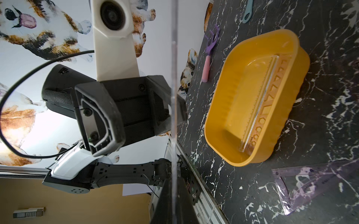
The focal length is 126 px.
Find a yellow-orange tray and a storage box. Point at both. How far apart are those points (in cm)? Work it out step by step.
Yellow-orange tray: pixel (219, 93), depth ≈ 35.6 cm
Storage box: pixel (217, 108), depth ≈ 36.7 cm
Gap in the image plane ≈ 4.0 cm
Depth gap = 36.7 - 35.6 = 1.1 cm
Total distance = √(gap in the image plane² + depth gap²) = √(4.0² + 1.1²) = 4.1 cm
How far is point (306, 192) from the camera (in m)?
0.199
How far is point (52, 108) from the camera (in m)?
0.190
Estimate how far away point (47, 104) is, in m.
0.188
